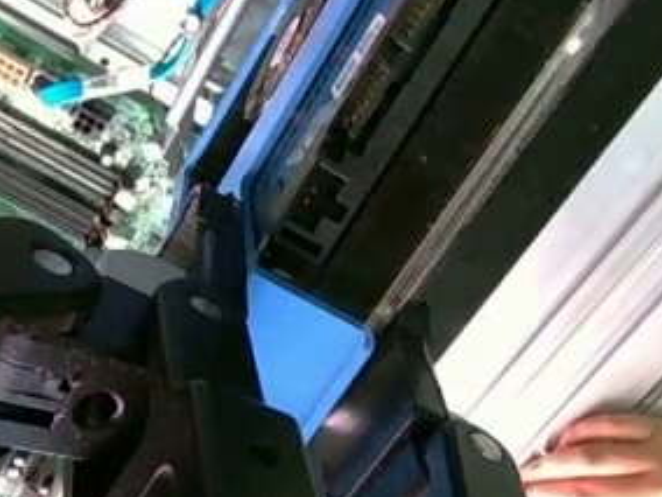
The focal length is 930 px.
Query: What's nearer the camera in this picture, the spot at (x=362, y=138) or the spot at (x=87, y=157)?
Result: the spot at (x=362, y=138)
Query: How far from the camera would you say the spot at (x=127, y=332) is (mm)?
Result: 111mm
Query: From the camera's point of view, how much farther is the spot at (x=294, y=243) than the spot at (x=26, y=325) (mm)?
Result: 46mm
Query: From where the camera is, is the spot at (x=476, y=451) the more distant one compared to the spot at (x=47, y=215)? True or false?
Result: false
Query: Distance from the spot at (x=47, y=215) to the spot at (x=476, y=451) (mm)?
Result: 331mm
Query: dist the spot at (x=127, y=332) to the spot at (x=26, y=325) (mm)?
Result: 16mm
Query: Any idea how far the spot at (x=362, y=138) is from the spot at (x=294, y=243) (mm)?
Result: 19mm
